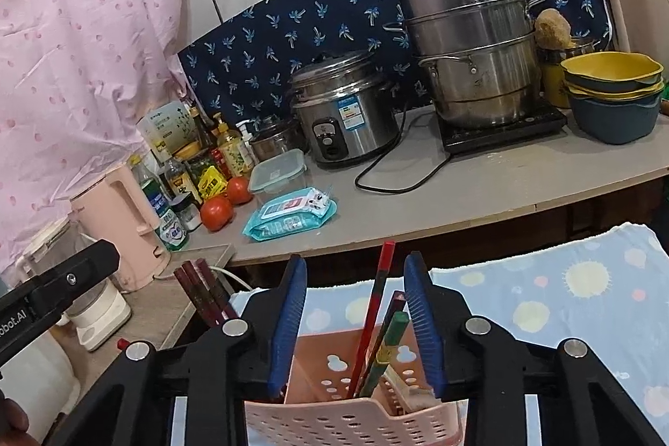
Query: If the green chopstick at (399, 323) were picked up and set down right beside the rice cooker at (342, 100), would it have moved mostly away from the camera or toward the camera?
Result: away from the camera
Query: If detections are sorted by top-left-origin y in descending order, which comes first, the rice cooker at (342, 100) or the green chopstick at (399, 323)?
Result: the green chopstick
